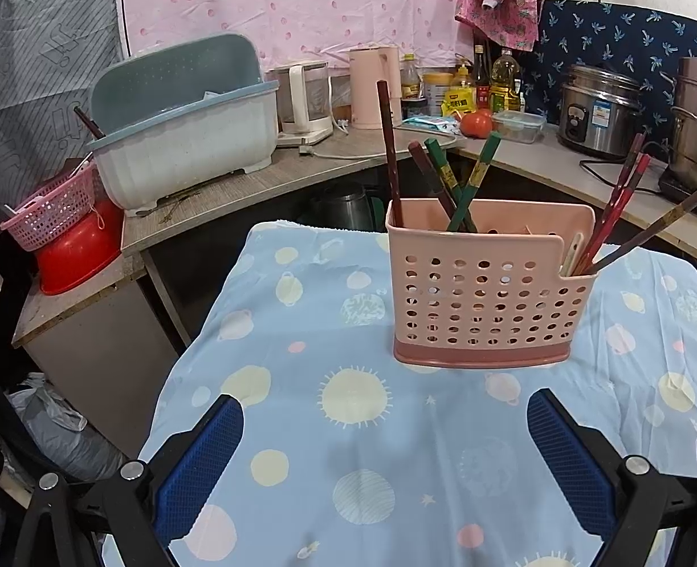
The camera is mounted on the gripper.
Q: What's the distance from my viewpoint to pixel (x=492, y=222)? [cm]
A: 29.8 cm
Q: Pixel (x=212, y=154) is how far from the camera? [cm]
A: 62.3 cm
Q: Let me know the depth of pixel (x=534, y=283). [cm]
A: 25.5 cm
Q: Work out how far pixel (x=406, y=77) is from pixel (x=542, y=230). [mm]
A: 996 mm
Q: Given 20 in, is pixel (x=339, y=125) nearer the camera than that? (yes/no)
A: no
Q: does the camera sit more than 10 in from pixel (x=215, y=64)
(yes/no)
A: yes
